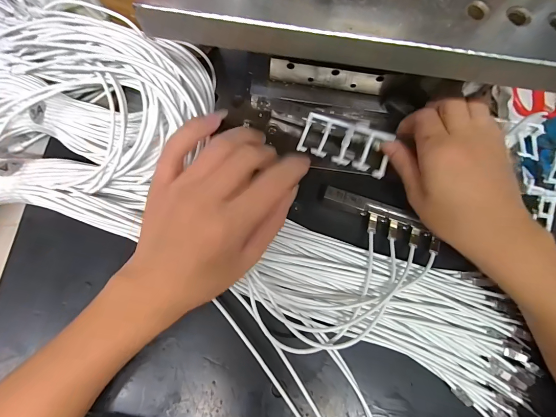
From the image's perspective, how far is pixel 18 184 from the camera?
0.274 m

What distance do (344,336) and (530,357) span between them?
0.184 meters

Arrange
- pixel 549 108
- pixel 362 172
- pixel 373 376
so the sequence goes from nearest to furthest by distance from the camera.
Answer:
1. pixel 373 376
2. pixel 362 172
3. pixel 549 108

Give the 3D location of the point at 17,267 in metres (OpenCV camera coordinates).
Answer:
(-0.248, 0.056, 0.290)

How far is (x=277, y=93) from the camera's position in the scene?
0.345m

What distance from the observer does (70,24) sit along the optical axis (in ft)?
0.940

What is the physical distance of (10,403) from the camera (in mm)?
207

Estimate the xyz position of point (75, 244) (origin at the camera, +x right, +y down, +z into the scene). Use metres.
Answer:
(-0.198, 0.035, 0.297)

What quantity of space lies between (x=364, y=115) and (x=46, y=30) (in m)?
0.339

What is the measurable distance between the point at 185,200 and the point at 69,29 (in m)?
0.230

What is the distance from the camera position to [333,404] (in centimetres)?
27.6

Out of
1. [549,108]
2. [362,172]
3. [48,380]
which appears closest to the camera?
[48,380]

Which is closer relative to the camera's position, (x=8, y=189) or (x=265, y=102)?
(x=8, y=189)

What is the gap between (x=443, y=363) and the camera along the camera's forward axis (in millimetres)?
281

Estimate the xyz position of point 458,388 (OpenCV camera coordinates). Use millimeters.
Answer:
(163, 163, 276)

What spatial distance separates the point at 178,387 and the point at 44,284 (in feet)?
0.528

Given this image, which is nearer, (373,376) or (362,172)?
(373,376)

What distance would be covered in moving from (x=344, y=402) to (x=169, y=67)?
33.8 cm

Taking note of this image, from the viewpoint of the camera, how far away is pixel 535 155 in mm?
348

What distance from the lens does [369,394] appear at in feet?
0.919

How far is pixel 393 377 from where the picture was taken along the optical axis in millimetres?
285

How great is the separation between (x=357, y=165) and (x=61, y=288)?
31.7 cm
